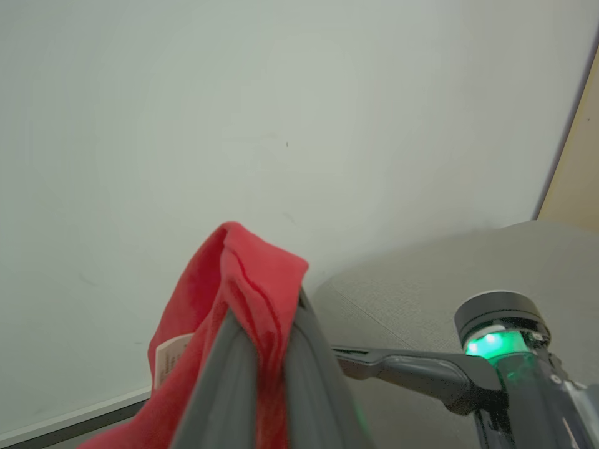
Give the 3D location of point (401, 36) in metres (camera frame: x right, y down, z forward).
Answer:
(0.235, -0.437, 0.745)

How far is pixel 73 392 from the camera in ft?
1.781

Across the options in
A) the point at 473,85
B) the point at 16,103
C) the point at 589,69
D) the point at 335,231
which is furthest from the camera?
the point at 589,69

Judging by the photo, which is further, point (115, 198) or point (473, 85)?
point (473, 85)

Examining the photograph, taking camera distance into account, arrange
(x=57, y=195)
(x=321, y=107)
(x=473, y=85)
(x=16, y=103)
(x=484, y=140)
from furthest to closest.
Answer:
(x=484, y=140) > (x=473, y=85) > (x=321, y=107) > (x=57, y=195) > (x=16, y=103)

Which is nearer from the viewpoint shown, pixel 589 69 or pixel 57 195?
pixel 57 195

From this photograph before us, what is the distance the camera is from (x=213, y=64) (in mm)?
528

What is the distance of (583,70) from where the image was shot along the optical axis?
1283 millimetres

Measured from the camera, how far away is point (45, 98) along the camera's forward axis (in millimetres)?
403

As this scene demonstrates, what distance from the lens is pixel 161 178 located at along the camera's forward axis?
0.531m

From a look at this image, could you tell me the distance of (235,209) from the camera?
2.096 ft

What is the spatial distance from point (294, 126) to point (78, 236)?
1.542 ft

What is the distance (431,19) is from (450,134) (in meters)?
0.323

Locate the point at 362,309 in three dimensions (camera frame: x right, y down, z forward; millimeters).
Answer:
(124, 171, 621)

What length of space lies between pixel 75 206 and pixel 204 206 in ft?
0.740

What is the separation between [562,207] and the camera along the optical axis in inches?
48.31

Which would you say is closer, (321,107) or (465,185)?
(321,107)

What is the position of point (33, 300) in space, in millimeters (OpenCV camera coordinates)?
(-460, 131, 460)

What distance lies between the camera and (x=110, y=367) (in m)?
0.574

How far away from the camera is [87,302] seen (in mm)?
513

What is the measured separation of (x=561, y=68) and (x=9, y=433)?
76.37 inches

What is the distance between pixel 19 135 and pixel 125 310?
0.354 m

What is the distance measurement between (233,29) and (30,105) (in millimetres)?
349
